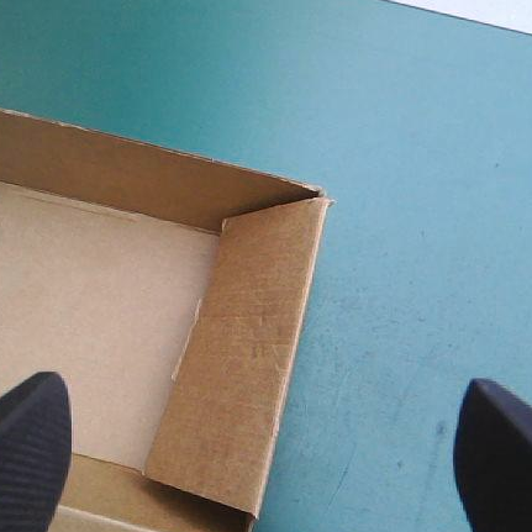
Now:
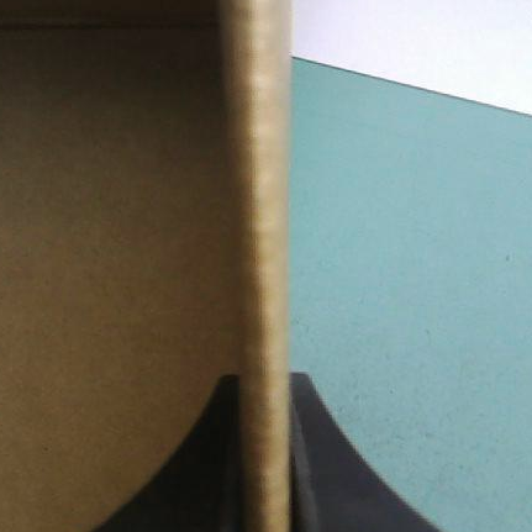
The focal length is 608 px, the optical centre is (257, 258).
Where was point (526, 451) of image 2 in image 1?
[507, 331]
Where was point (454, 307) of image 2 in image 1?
[447, 210]
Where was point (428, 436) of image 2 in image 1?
[421, 321]
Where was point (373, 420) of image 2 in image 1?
[372, 308]
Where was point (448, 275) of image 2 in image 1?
[442, 182]
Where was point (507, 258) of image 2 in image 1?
[497, 165]
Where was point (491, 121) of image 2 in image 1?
[486, 38]
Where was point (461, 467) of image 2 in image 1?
[449, 346]
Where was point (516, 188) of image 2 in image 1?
[507, 100]
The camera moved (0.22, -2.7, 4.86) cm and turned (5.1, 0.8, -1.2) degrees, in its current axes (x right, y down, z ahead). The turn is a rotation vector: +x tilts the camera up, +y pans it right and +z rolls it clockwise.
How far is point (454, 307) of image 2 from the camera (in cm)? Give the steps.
Same point in image 1: (447, 210)
Lens distortion: small
Without the rotation = (447, 210) rotated by (-5.1, -0.8, 1.2) degrees = (438, 268)
Parallax in y = 268 - 307 = -39 px
Pixels from centre = 268 - 258 = 10 px
Depth = (focal length * move down - pixels from centre * move ahead) / parallax = (608 * (-2.7) - 10 * 4.86) / (-39) = (-1641.6 - 48.6) / (-39) = -1690.2 / (-39) = 43.3 cm
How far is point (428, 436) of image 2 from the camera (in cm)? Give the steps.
Same point in image 1: (421, 321)
Lens distortion: small
Without the rotation = (421, 321) rotated by (-5.1, -0.8, 1.2) degrees = (412, 379)
Parallax in y = 379 - 436 = -57 px
Pixels from centre = 379 - 258 = 121 px
Depth = (focal length * move down - pixels from centre * move ahead) / parallax = (608 * (-2.7) - 121 * 4.86) / (-57) = (-1641.6 - 588.06) / (-57) = -2229.66 / (-57) = 39.1 cm
